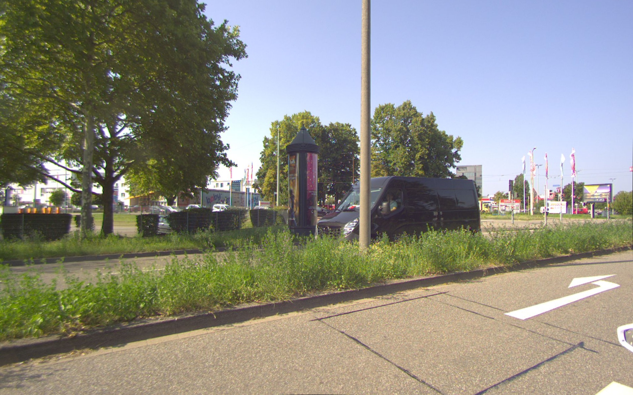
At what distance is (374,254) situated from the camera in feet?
20.1

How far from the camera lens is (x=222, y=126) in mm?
19595

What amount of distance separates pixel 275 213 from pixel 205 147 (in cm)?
1397

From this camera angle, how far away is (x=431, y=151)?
6507cm

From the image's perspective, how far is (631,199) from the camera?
62.4 metres

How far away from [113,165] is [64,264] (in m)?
17.9

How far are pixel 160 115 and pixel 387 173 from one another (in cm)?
6029

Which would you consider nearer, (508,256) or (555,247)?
(508,256)

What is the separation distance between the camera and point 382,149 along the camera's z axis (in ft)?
220

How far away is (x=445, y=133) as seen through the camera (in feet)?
234

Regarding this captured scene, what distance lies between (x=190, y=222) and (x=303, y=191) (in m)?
8.90

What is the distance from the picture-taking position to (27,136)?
525 inches

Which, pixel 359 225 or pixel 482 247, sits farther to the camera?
pixel 482 247

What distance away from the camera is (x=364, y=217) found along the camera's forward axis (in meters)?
6.25

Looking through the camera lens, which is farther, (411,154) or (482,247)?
(411,154)

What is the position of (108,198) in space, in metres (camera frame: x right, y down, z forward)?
(-12.77, -0.10, 19.73)

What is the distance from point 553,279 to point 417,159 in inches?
2281

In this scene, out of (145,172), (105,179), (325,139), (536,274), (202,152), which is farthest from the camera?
(325,139)

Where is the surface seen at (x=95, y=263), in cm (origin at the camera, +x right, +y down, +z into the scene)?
(-600, 165, 872)

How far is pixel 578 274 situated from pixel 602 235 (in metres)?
5.54

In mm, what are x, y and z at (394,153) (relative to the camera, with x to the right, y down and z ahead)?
(14721, -8685, 63202)

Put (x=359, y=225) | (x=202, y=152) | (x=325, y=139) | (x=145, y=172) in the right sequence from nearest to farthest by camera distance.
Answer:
(x=359, y=225)
(x=202, y=152)
(x=145, y=172)
(x=325, y=139)

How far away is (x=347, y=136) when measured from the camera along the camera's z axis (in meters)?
78.3
